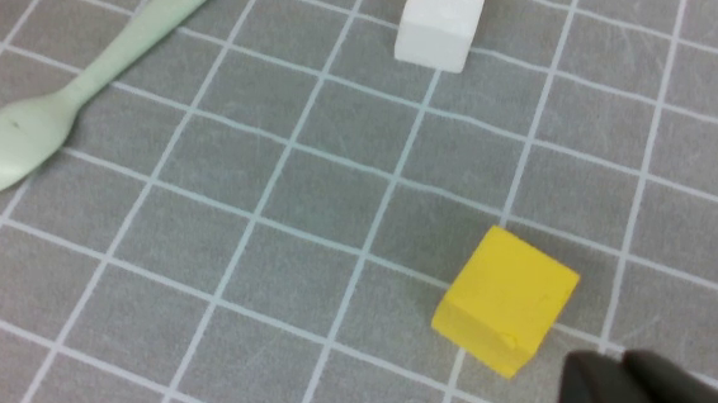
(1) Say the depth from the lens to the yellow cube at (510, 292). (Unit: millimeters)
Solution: 265 millimeters
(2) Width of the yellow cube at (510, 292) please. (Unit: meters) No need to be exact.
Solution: 0.03 meters
